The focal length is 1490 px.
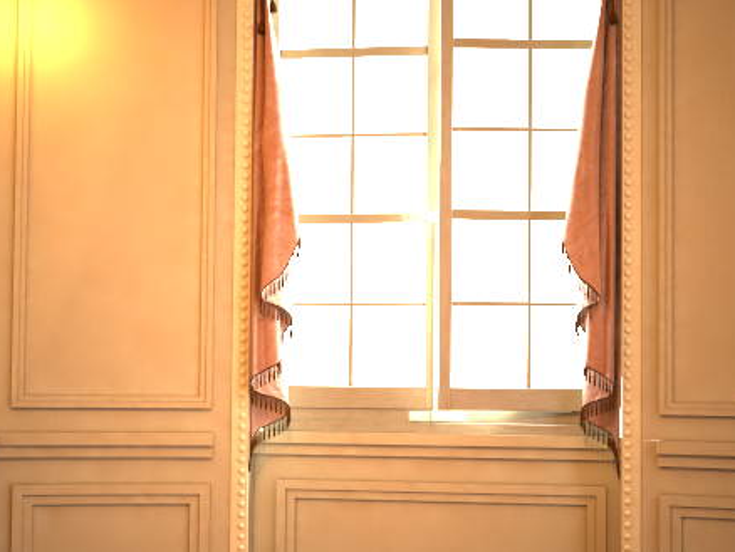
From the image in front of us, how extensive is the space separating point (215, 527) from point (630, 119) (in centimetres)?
203

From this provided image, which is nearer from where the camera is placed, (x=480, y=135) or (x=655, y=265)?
(x=655, y=265)

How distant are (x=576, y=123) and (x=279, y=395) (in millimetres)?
1451

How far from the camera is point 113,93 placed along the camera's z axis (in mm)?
5294

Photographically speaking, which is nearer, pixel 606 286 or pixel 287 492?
pixel 606 286

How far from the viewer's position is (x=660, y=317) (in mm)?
5023

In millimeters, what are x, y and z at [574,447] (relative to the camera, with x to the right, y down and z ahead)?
(738, 611, 5305)

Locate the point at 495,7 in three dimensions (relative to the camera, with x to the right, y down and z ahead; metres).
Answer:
(0.46, -0.97, 5.42)

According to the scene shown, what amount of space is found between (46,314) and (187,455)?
2.29ft

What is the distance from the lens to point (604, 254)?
5077 millimetres

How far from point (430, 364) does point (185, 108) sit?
50.4 inches

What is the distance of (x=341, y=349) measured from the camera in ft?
18.1

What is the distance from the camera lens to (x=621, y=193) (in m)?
5.15

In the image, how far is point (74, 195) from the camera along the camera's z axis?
17.2ft

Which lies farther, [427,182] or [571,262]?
[427,182]

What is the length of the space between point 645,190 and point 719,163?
0.26 meters

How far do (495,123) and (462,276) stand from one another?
0.57m

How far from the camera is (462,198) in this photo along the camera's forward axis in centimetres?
537

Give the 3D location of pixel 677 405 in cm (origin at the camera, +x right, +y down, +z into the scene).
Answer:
(104, 43, 499)

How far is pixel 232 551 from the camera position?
5.24 metres

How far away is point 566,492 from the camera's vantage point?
5.32 metres
